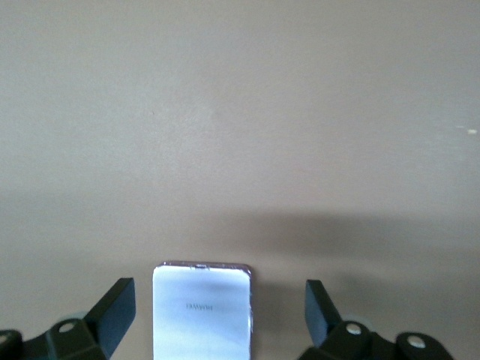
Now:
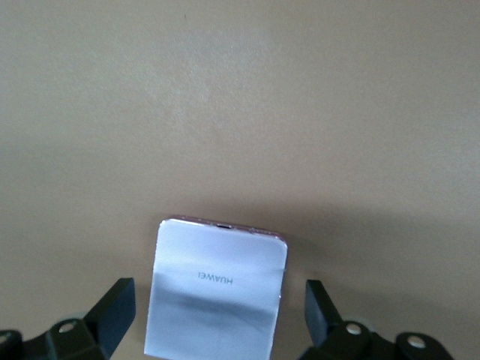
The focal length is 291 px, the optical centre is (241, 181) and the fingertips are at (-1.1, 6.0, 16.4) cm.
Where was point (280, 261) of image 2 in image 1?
[245, 289]
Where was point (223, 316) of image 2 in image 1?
[208, 335]
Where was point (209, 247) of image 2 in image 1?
[191, 284]
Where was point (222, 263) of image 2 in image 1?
[202, 295]
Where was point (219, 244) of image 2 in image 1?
[198, 281]
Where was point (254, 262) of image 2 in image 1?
[226, 291]
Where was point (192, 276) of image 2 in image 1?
[182, 307]
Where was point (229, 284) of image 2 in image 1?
[210, 310]
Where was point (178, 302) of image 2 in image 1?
[174, 328]
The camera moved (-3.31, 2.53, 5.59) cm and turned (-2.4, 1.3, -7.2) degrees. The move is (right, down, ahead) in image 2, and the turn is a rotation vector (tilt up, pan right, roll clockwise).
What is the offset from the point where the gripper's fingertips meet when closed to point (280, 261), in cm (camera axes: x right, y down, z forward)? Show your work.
Match in image 1: (245, 289)
Lens distortion: small
Without the rotation = (245, 289) rotated by (2.4, -1.3, 7.2) degrees = (226, 275)
Parallax in x = 226 - 280 = -54 px
Pixels from centre = 226 - 241 = -15 px
Depth = (focal length · move right - pixels from centre · move ahead) / parallax = (291 · (-3.31) - (-15) · 5.59) / (-54) = (-963.21 - (-83.85)) / (-54) = -879.36 / (-54) = 16.3 cm
Right of the camera = (x - centre x) · depth / focal length = (280 - 241) · 16.3 / 291 = 2.2 cm
Down from the camera = (y - centre y) · depth / focal length = (261 - 181) · 16.3 / 291 = 4.5 cm
From the fingertips = (right, down, depth) - fingertips = (2.2, 4.5, 16.3) - (-1.1, 6.0, 16.4) = (3.3, -1.5, -0.1) cm
Between the fingers? maybe
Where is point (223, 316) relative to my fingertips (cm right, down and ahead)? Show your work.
Match in image 1: (208, 335)
Lens distortion: small
Without the rotation = (208, 335) rotated by (2.4, -1.3, 7.2) degrees = (184, 315)
Parallax in x = 184 - 223 = -39 px
Pixels from centre = 184 - 241 = -57 px
Depth = (focal length · move right - pixels from centre · move ahead) / parallax = (291 · (-3.31) - (-57) · 5.59) / (-39) = (-963.21 - (-318.63)) / (-39) = -644.58 / (-39) = 16.5 cm
Right of the camera = (x - centre x) · depth / focal length = (223 - 241) · 16.5 / 291 = -1.0 cm
Down from the camera = (y - centre y) · depth / focal length = (316 - 181) · 16.5 / 291 = 7.7 cm
From the fingertips = (right, down, depth) - fingertips = (-1.0, 7.7, 16.5) - (-1.1, 6.0, 16.4) = (0.1, 1.7, 0.1) cm
Between the fingers? maybe
